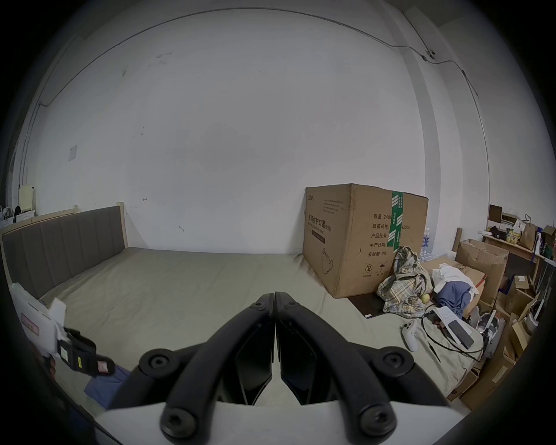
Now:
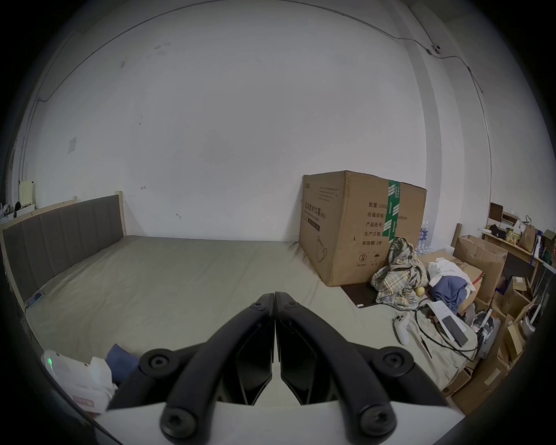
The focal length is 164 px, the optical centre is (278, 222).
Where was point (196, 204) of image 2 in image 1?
[199, 217]
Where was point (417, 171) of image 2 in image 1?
[417, 178]
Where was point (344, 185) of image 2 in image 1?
[349, 198]
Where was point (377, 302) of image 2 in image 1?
[384, 311]
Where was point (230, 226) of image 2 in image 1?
[234, 239]
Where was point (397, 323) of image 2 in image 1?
[405, 330]
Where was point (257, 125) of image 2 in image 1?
[260, 138]
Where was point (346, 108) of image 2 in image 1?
[347, 119]
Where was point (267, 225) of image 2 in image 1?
[270, 238]
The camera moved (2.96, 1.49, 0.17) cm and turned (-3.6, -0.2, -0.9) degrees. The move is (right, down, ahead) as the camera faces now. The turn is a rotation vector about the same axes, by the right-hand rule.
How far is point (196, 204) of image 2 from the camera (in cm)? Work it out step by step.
Match in image 1: (199, 217)
Lens distortion: too large to triangulate
Depth ~ 110.3 cm
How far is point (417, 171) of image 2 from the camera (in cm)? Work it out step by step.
Match in image 1: (417, 178)
Lens distortion: too large to triangulate
Depth ~ 121.5 cm
